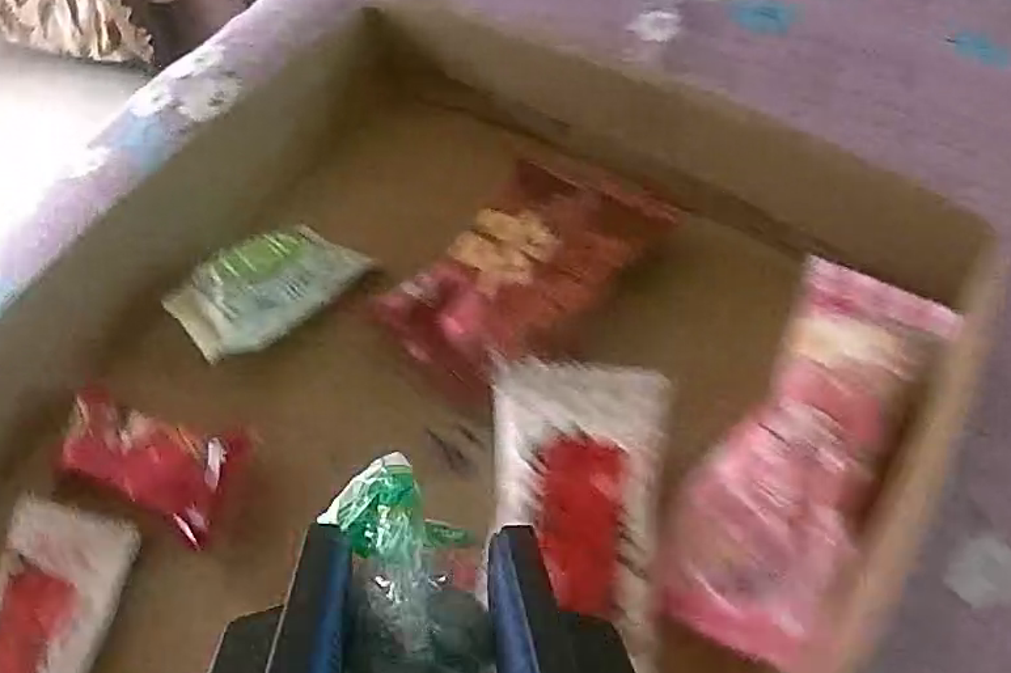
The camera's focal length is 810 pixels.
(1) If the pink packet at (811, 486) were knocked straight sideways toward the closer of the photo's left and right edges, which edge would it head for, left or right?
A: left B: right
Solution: B: right
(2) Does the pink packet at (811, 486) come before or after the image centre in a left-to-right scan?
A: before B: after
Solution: B: after
